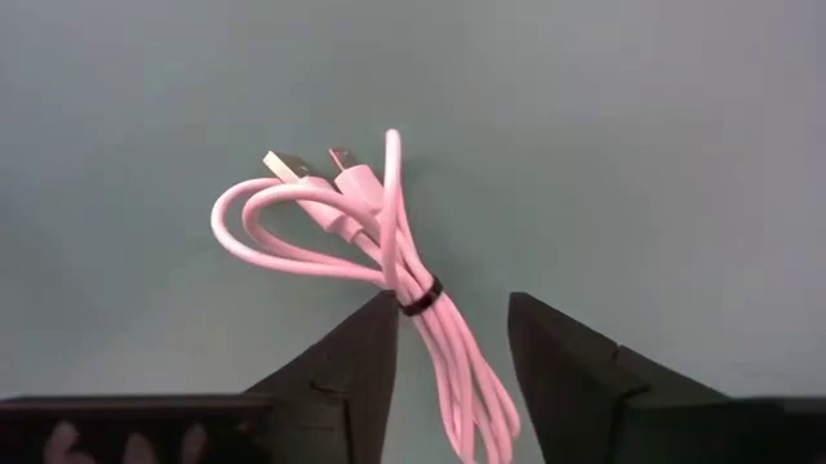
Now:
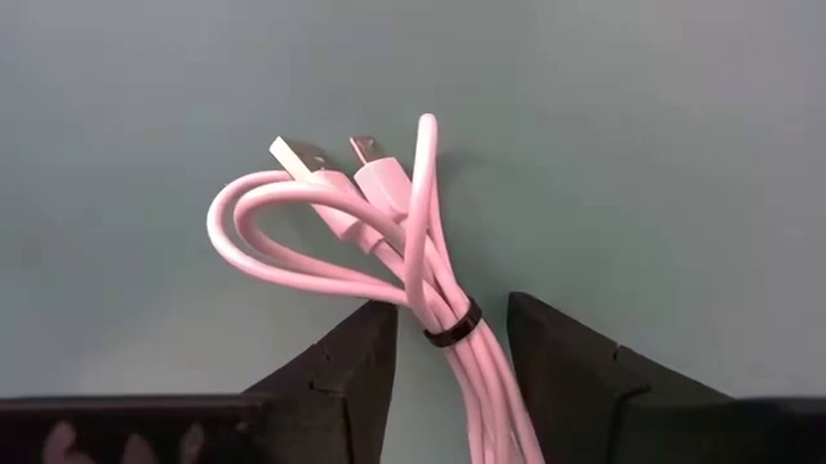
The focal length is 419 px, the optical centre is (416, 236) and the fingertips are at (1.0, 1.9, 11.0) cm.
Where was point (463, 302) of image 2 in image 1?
[428, 278]
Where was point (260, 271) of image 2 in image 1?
[260, 260]
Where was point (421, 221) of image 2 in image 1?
[392, 213]
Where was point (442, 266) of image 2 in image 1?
[409, 250]
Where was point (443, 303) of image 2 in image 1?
[412, 279]
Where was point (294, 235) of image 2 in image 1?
[284, 231]
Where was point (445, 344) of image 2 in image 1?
[414, 313]
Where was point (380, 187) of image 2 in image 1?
[356, 188]
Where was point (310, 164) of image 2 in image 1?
[297, 172]
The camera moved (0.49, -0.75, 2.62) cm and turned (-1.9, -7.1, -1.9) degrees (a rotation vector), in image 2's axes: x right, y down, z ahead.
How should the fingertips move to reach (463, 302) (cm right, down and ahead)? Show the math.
In image 1: (428, 278)
Lens distortion: small
Corrected for the turn = (428, 278) rotated by (1.9, 7.1, 1.9) degrees = (479, 266)
Parallax in y = 266 - 302 = -36 px
Pixels from centre = 266 - 236 = 30 px
Depth = (focal length * move down - pixels from centre * move ahead) / parallax = (419 * (-0.75) - 30 * 2.62) / (-36) = (-314.25 - 78.6) / (-36) = -392.85 / (-36) = 10.9 cm
Right of the camera = (x - centre x) * depth / focal length = (463 - 416) * 10.9 / 419 = 1.2 cm
Down from the camera = (y - centre y) * depth / focal length = (302 - 236) * 10.9 / 419 = 1.7 cm
From the fingertips = (right, down, depth) - fingertips = (1.2, 1.7, 10.9) - (1.0, 1.9, 11.0) = (0.2, -0.2, -0.1) cm
If I closed now, would that point be between the fingertips? yes
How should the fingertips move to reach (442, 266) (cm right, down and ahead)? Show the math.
In image 1: (409, 250)
Lens distortion: small
Corrected for the turn = (409, 250) rotated by (1.9, 7.1, 1.9) degrees = (461, 237)
Parallax in y = 237 - 266 = -29 px
Pixels from centre = 237 - 236 = 1 px
Depth = (focal length * move down - pixels from centre * move ahead) / parallax = (419 * (-0.75) - 1 * 2.62) / (-29) = (-314.25 - 2.62) / (-29) = -316.87 / (-29) = 10.9 cm
Right of the camera = (x - centre x) * depth / focal length = (442 - 416) * 10.9 / 419 = 0.7 cm
Down from the camera = (y - centre y) * depth / focal length = (266 - 236) * 10.9 / 419 = 0.8 cm
From the fingertips = (right, down, depth) - fingertips = (0.7, 0.8, 10.9) - (1.0, 1.9, 11.0) = (-0.3, -1.1, -0.1) cm
If I closed now, would that point be between the fingertips? maybe
